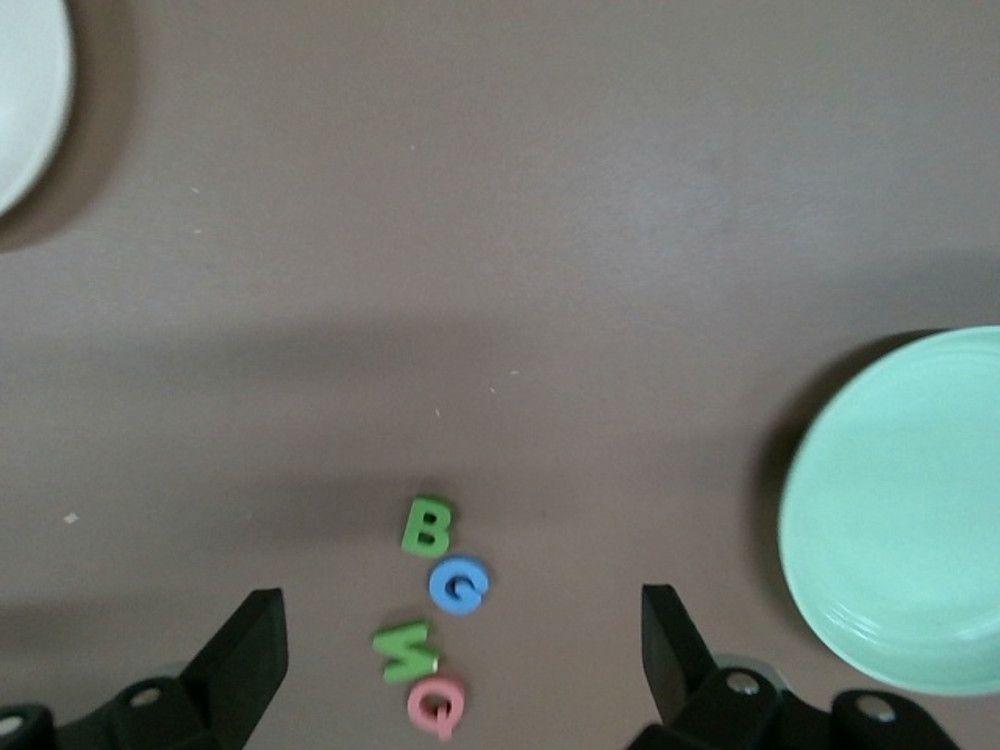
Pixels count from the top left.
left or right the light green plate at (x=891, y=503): right
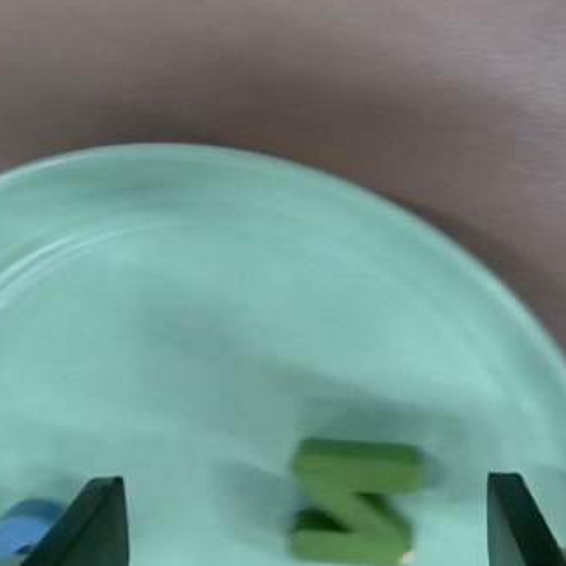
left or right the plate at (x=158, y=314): left
